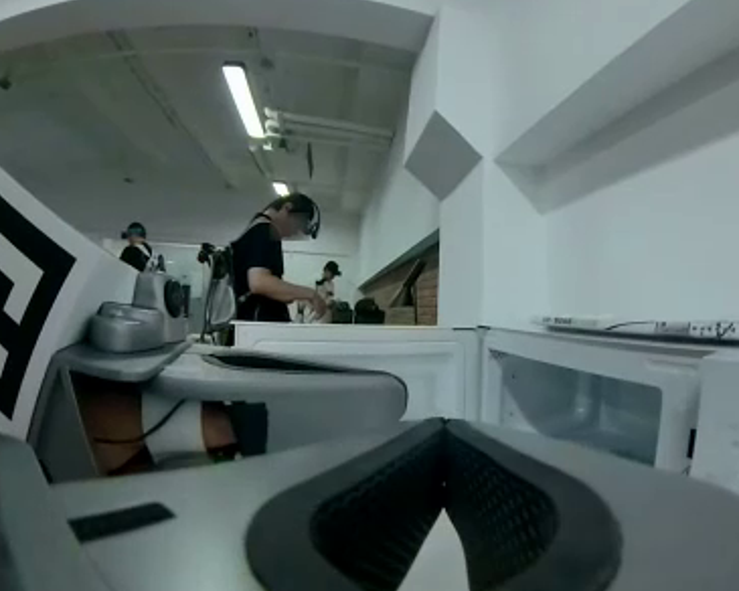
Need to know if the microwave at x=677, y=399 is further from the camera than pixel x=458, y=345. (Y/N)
N
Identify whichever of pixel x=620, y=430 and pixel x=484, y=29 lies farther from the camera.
pixel x=484, y=29
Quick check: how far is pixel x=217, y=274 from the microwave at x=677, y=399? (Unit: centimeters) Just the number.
151.6
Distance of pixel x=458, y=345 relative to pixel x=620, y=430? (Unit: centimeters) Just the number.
36.7
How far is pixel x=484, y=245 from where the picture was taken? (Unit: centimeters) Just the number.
79.9
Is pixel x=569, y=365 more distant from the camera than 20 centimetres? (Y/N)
Y
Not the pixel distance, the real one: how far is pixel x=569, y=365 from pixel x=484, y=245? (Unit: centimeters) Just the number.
58.8
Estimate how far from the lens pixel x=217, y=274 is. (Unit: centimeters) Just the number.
136.1
